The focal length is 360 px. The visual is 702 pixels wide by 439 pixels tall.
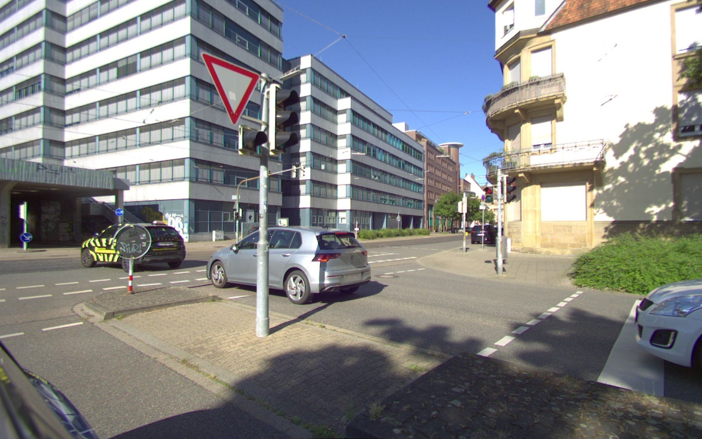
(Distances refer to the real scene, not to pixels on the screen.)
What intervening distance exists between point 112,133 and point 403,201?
175 feet

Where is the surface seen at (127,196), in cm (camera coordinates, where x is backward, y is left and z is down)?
(-3818, 2279, -224)

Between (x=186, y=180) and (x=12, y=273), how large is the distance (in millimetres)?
23462

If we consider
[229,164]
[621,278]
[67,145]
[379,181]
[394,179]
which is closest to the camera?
[621,278]

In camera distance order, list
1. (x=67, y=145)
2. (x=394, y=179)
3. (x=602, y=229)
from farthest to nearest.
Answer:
(x=394, y=179) → (x=67, y=145) → (x=602, y=229)

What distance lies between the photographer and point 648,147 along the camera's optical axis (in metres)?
15.9

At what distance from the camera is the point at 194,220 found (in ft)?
113

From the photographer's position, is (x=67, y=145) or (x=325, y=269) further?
(x=67, y=145)

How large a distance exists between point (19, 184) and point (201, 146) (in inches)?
542

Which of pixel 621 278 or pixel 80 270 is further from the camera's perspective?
pixel 80 270

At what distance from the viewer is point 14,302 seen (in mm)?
7095

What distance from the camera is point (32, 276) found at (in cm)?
1082

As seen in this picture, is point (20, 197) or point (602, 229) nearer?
point (602, 229)

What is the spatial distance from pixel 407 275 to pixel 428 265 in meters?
3.41

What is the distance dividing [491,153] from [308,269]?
1612cm

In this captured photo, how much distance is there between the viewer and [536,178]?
61.4 feet

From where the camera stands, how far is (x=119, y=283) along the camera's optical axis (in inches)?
378

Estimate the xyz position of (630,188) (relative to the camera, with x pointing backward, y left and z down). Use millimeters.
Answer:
(-16230, -12669, -1270)

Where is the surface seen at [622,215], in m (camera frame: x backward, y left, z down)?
(-16.40, -12.47, -0.13)

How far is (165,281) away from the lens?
9.89 m

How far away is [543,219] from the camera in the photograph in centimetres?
1867

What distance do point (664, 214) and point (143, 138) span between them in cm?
4128

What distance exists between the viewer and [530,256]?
59.0ft
